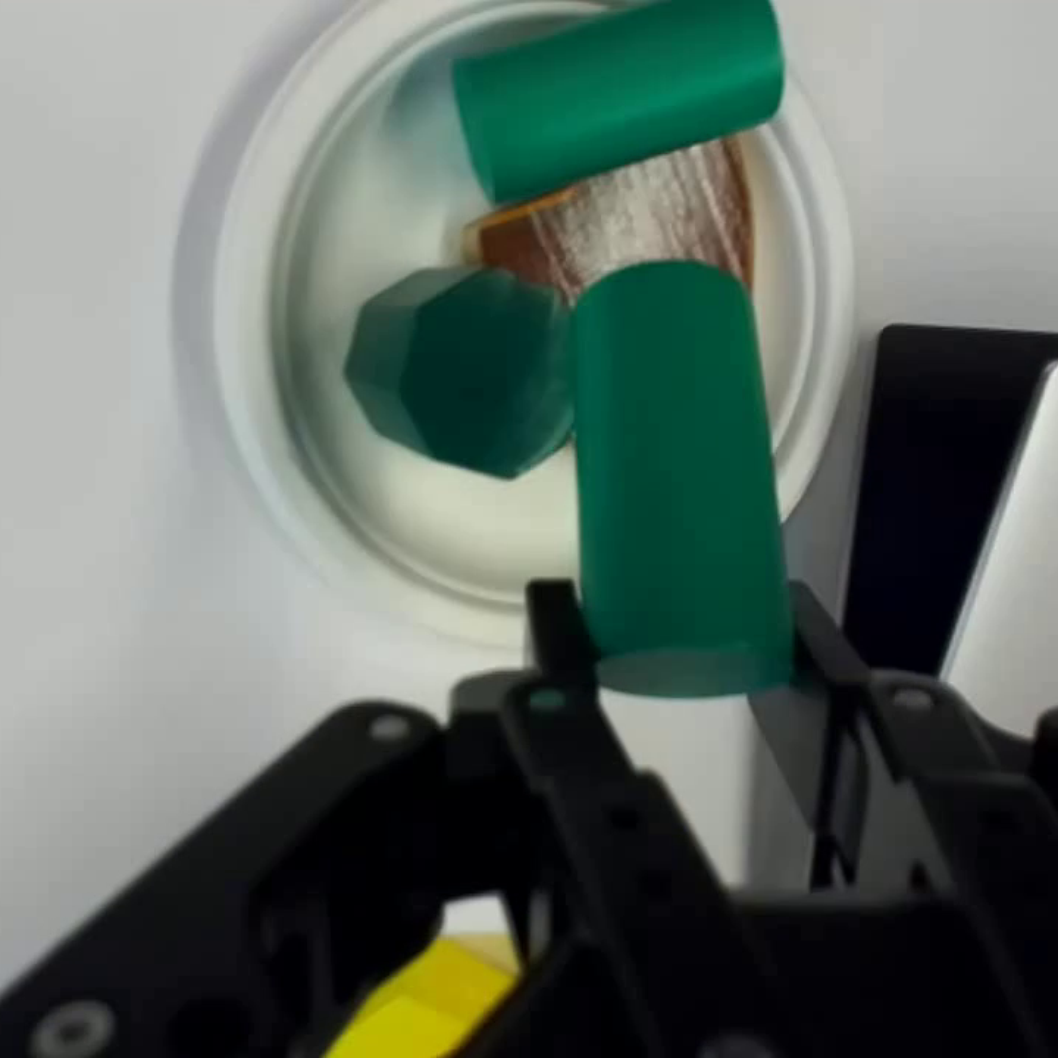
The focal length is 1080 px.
Q: is the green cylinder located at (x=681, y=472) over 4 cm wide
Write 1 for yes and 0 for no.
A: 0
Q: Longest side of the green cylinder located at (x=681, y=472) — how long? Measure in cm. No need to be exact.
A: 7 cm
Q: Nearer to camera: the plate located at (x=444, y=522), or the upright green block located at (x=460, y=371)?
A: the upright green block
